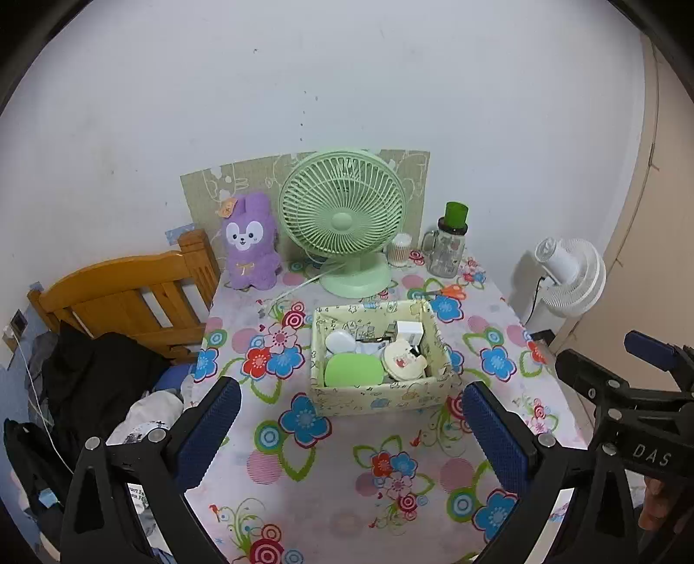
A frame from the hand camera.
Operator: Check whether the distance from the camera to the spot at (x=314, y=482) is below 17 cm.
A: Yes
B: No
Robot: B
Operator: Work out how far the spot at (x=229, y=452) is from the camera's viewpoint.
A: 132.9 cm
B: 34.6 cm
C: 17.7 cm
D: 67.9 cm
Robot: B
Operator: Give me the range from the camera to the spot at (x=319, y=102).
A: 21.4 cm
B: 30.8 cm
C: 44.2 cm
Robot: C
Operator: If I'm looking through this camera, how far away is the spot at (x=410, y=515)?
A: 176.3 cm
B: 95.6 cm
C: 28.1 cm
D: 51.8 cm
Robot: C
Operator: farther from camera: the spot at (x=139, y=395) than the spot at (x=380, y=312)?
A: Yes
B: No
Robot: A
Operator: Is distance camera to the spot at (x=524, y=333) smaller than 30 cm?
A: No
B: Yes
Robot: A
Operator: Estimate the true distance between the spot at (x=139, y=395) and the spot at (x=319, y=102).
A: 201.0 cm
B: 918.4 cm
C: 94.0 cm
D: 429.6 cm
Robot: C
